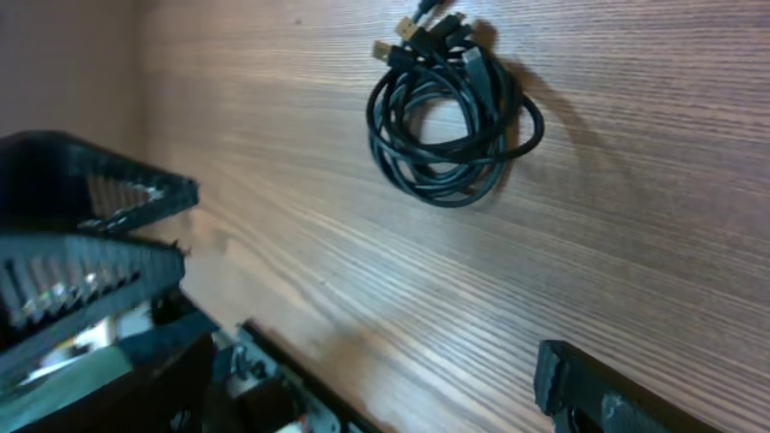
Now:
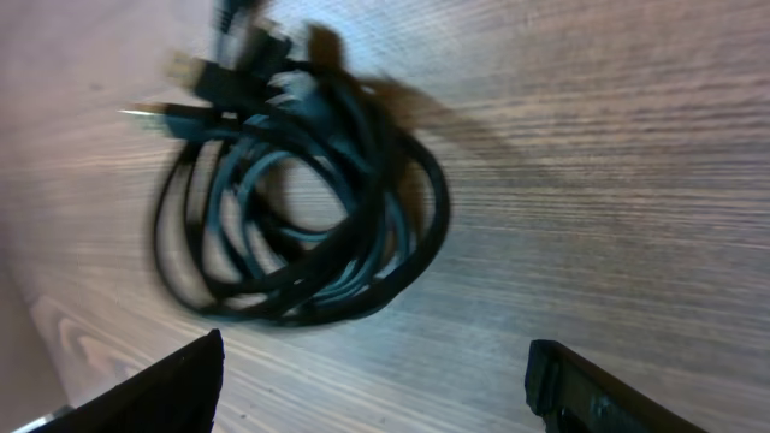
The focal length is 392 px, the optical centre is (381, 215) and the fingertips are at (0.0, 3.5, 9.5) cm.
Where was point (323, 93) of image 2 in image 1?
[483, 62]
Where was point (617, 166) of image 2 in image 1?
[636, 140]
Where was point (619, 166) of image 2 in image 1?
[636, 140]
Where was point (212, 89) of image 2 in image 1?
[418, 43]
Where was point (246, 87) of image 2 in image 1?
[438, 47]
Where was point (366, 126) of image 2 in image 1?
[505, 88]
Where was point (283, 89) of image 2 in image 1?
[458, 54]
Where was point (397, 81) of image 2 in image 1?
[525, 66]
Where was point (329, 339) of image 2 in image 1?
[418, 227]
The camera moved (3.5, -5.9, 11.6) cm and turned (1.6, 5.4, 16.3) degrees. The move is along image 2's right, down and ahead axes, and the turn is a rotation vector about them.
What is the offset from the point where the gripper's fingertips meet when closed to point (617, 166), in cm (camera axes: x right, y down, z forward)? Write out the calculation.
Match in image 1: (636, 140)
Lens distortion: small
Corrected for the turn = (636, 140) rotated by (-1.6, -5.4, -16.3) degrees = (558, 95)
Parallax in y = 95 - 166 = -71 px
Pixels from centre = 95 - 215 = -120 px
Depth = (focal length * move down - pixels from centre * move ahead) / parallax = (392 * (-5.9) - (-120) * 11.6) / (-71) = (-2312.8 - (-1392)) / (-71) = -920.8 / (-71) = 13.0 cm
Right of the camera = (x - centre x) * depth / focal length = (617 - 381) * 13.0 / 392 = 7.8 cm
Down from the camera = (y - centre y) * depth / focal length = (166 - 215) * 13.0 / 392 = -1.6 cm
Offset = (right, down, depth) - fingertips = (7.8, -1.6, 13.0) - (0.0, 3.5, 9.5) = (7.8, -5.1, 3.5) cm
If I closed now, would that point be between the fingertips? no
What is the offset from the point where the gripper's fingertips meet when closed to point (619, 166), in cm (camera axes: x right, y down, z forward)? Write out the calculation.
Match in image 1: (636, 140)
Lens distortion: small
Corrected for the turn = (636, 140) rotated by (-1.6, -5.4, -16.3) degrees = (558, 95)
Parallax in y = 95 - 166 = -71 px
Pixels from centre = 95 - 215 = -120 px
Depth = (focal length * move down - pixels from centre * move ahead) / parallax = (392 * (-5.9) - (-120) * 11.6) / (-71) = (-2312.8 - (-1392)) / (-71) = -920.8 / (-71) = 13.0 cm
Right of the camera = (x - centre x) * depth / focal length = (619 - 381) * 13.0 / 392 = 7.9 cm
Down from the camera = (y - centre y) * depth / focal length = (166 - 215) * 13.0 / 392 = -1.6 cm
Offset = (right, down, depth) - fingertips = (7.9, -1.6, 13.0) - (0.0, 3.5, 9.5) = (7.9, -5.1, 3.5) cm
If I closed now, would that point be between the fingertips? no
